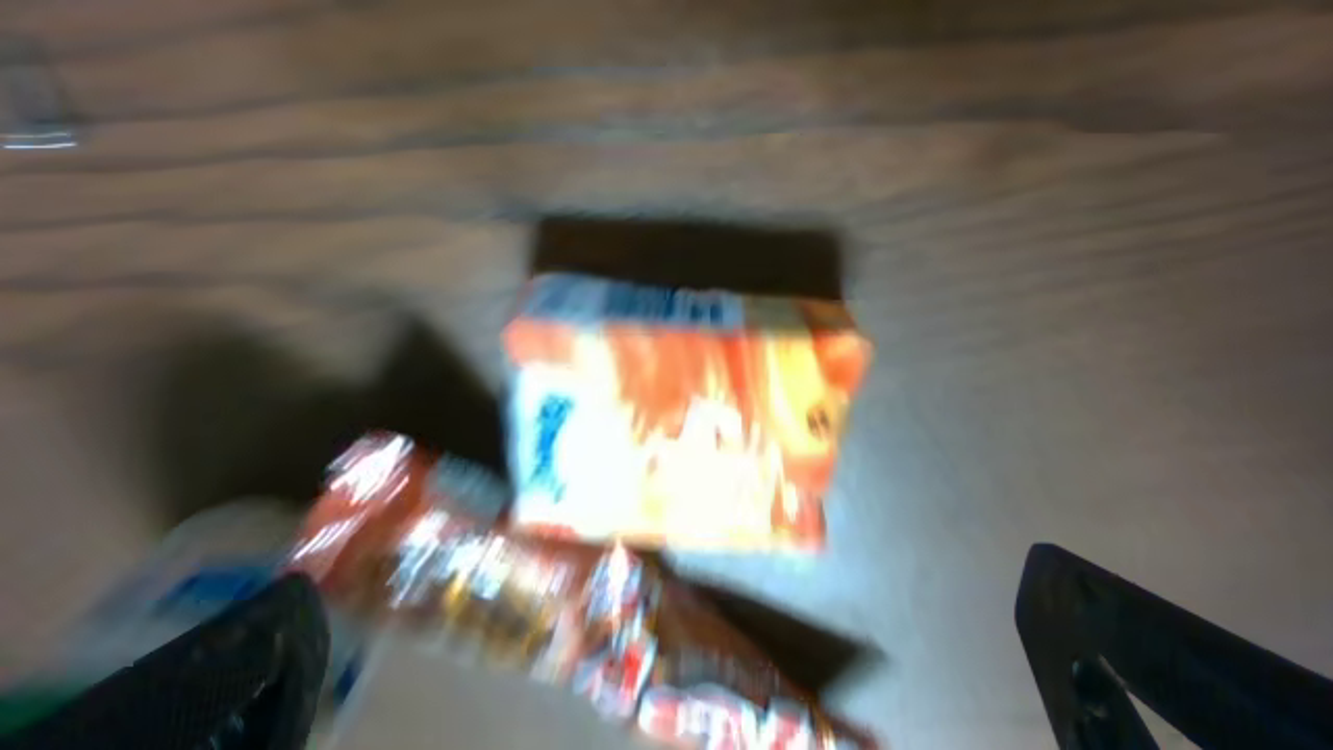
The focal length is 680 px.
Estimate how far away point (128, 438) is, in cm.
17.4
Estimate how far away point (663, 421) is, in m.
0.135
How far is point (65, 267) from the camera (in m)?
0.154
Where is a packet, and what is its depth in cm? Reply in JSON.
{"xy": [567, 611], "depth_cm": 16.1}
